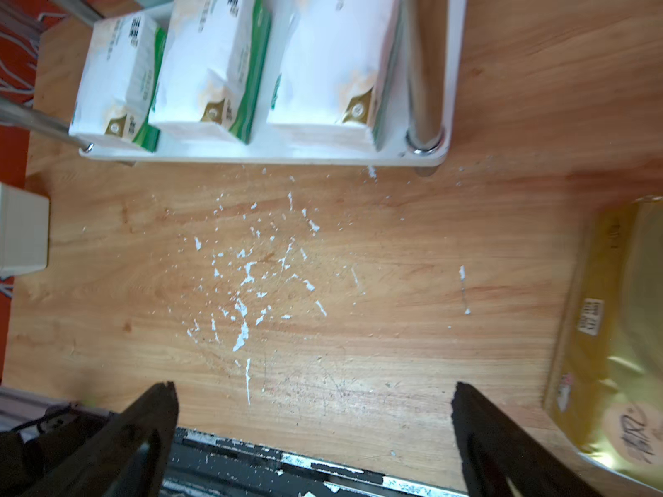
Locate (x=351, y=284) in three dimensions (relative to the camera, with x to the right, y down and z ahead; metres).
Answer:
(0.021, 0.037, 0.309)

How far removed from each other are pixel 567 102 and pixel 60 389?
786 mm

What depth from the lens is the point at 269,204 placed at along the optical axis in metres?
0.354

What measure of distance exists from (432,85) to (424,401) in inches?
9.96

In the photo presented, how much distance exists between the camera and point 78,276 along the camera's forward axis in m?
0.468

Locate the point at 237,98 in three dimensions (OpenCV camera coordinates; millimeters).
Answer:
(-92, -137, 264)

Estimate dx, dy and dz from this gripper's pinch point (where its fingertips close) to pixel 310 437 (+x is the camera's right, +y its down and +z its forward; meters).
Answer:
(-0.019, 0.144, 0.211)

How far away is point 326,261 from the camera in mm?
321

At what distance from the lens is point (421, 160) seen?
0.237 m

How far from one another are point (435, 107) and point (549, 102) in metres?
0.164

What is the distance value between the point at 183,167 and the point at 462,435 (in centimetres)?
45.0

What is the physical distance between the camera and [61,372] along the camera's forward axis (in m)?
0.459

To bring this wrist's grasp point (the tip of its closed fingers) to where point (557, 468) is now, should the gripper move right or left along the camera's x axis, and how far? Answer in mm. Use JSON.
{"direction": "right", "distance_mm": 55}

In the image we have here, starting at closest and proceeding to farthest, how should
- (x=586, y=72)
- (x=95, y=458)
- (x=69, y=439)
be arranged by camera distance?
(x=95, y=458) < (x=586, y=72) < (x=69, y=439)

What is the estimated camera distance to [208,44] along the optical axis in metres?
0.256

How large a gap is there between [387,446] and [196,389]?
248mm

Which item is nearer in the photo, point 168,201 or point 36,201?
point 168,201

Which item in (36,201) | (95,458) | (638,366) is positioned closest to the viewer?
(95,458)

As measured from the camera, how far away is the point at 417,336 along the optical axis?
0.282 m

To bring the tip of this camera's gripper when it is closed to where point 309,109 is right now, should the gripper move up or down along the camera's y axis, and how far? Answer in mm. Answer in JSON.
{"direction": "up", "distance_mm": 147}

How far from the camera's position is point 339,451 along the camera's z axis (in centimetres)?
29.6

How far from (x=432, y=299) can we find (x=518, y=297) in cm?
7.1

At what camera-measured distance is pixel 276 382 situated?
32.7 centimetres

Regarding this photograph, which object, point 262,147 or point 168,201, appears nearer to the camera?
point 262,147

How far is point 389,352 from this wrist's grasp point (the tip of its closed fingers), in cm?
20.9

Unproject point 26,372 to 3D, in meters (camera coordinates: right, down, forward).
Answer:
(-0.570, 0.217, 0.493)

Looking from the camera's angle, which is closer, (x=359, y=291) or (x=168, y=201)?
(x=359, y=291)
